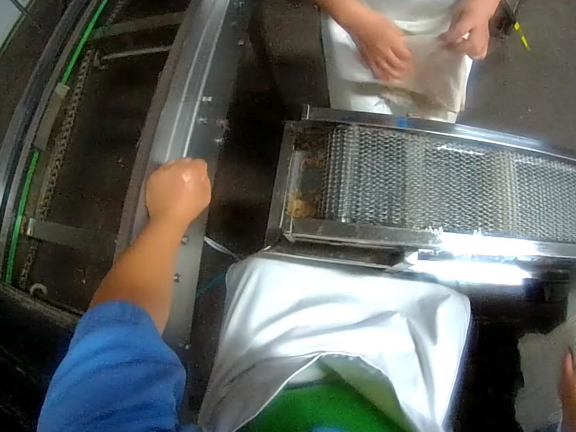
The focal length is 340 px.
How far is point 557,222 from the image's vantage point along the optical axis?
434mm

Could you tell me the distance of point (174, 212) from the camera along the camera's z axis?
16.34 inches

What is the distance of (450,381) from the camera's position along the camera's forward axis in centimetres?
47.9

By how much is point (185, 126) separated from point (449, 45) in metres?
0.46

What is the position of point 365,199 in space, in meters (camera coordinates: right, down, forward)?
(0.115, -0.024, 0.488)

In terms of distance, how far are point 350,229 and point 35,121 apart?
2.221 feet

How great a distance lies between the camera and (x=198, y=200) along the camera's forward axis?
45.4cm

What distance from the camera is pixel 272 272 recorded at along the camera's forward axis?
63.0 cm

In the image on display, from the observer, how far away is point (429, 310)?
56.6cm

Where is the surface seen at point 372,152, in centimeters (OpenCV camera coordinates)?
(13.3, -9.9, 50.7)

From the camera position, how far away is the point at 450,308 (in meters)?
0.57

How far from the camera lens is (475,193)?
1.532 feet

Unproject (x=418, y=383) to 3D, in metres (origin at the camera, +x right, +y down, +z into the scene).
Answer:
(0.215, 0.275, 0.467)

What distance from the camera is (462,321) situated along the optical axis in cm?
56.9

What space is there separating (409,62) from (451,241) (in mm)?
321
